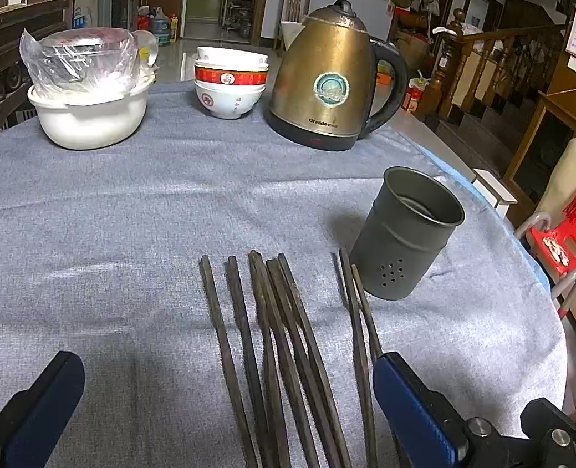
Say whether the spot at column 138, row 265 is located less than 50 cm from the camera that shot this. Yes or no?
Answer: yes
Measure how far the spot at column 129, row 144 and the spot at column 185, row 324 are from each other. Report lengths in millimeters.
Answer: 298 mm
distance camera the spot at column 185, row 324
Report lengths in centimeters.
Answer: 24.3 cm
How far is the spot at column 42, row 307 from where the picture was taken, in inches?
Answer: 8.4 in
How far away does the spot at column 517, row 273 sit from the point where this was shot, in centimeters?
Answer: 40.6 cm
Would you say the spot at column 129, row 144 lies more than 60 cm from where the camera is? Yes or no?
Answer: no
